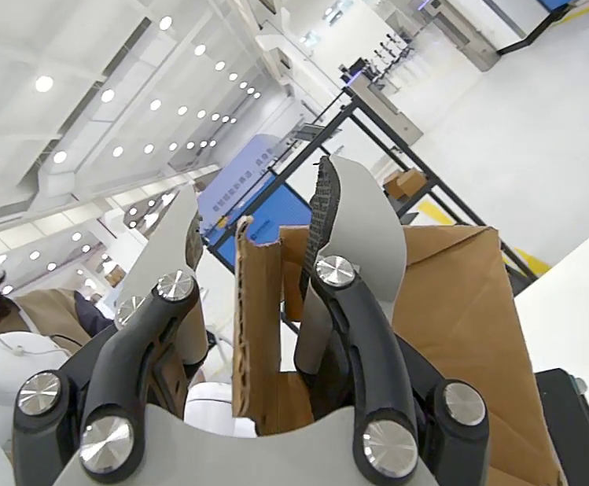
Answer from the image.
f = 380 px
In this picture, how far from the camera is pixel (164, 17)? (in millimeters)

4412 mm

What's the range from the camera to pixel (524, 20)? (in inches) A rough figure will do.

131 in

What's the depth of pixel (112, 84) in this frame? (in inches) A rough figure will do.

177 in

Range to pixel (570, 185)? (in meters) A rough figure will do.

1.90 m

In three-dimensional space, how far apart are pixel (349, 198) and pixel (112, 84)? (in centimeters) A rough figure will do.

541 cm

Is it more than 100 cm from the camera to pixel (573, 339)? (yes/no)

no

